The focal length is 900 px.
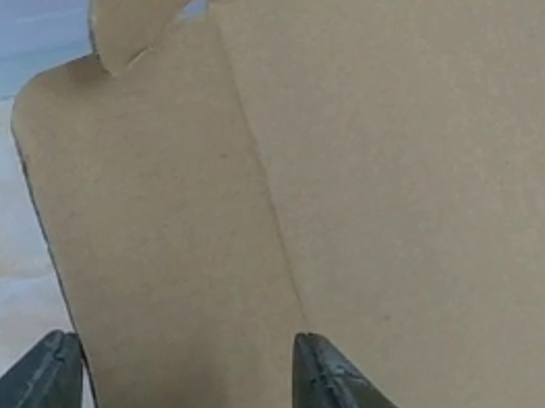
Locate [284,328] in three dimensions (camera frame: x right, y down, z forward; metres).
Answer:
(0.002, 0.025, 0.177)

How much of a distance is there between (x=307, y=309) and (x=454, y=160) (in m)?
0.049

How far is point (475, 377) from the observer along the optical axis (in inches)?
7.89

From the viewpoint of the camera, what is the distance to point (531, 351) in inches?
8.14

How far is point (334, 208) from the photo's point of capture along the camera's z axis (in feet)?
0.624

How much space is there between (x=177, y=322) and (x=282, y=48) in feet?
0.206

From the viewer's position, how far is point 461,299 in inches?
7.91

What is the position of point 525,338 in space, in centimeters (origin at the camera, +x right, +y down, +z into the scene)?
(5.6, 3.1, 20.7)

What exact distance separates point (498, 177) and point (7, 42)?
0.217 metres

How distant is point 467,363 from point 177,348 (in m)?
0.071

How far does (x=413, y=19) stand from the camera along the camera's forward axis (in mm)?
203

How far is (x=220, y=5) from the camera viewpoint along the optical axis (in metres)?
0.185

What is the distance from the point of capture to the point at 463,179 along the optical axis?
0.670 feet

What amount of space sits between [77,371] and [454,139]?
0.108 meters

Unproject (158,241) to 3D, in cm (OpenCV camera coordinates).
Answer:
(-2.1, 0.7, 16.4)

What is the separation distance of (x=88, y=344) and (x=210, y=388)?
1.02 inches

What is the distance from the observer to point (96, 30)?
151 millimetres

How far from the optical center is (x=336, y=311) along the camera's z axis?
18.8 centimetres
